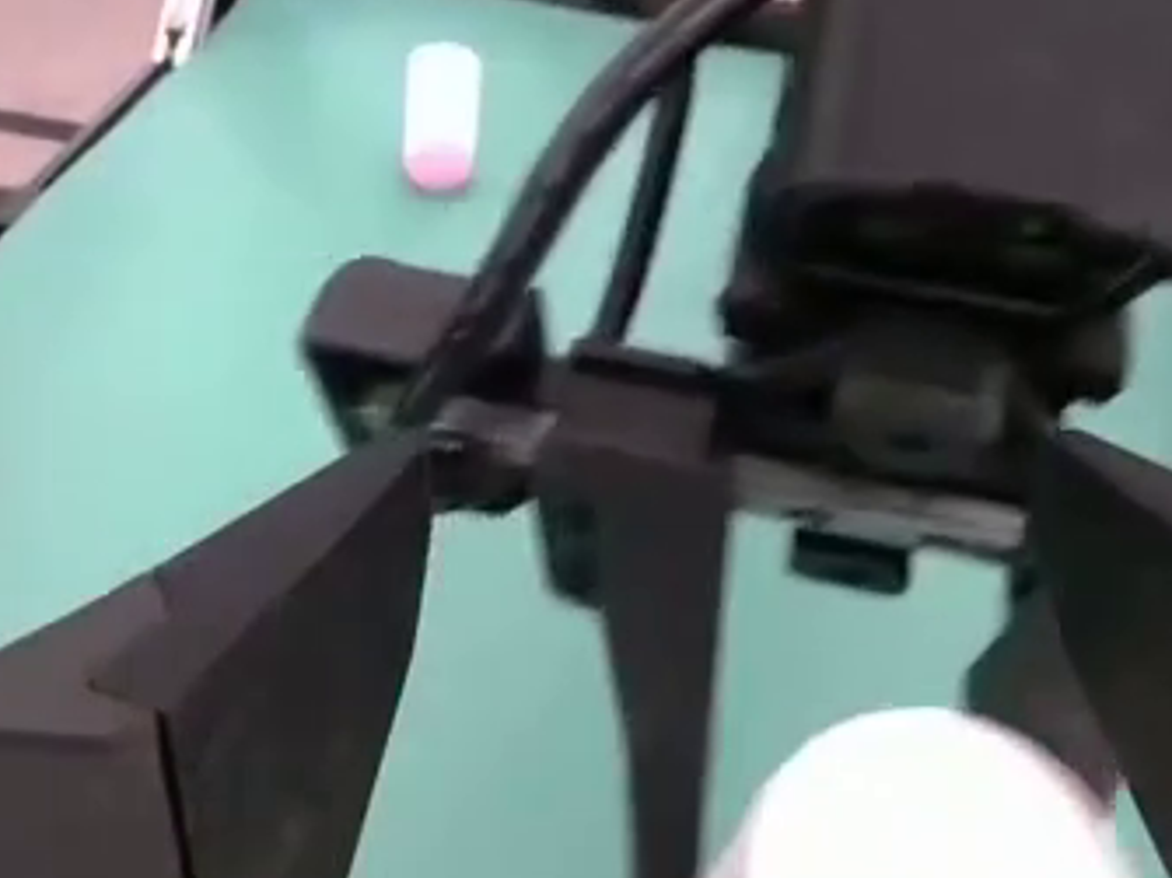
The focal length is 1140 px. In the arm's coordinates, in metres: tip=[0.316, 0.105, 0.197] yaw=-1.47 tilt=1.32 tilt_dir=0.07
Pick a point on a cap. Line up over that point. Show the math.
Cap: at (893, 816)
Spot straight below the gripper: below the picture
Error right in the picture ≈ 0.013 m
Error up in the picture ≈ -0.028 m (measured in the arm's xy plane; from this camera angle, the point appears above the landing spot)
Picture right, in the arm's axes = (cos(yaw), sin(yaw)) = (cos(-1.47), sin(-1.47)) = (0.101, -0.995)
Picture up, in the arm's axes = (-sin(yaw), cos(yaw)) = (0.995, 0.101)
Move = error right × picture right + error up × picture up = 0.013 × (0.101, -0.995) + (-0.028) × (0.995, 0.101) = (-0.027, -0.016) m
New position = tip + move = (0.316, 0.105) + (-0.027, -0.016) = (0.289, 0.089) m
Length of the move = √((-0.027)² + (-0.016)²) = 0.031 m
Lined up already (within 0.02 m)? 0.031 ≥ 0.02, so no
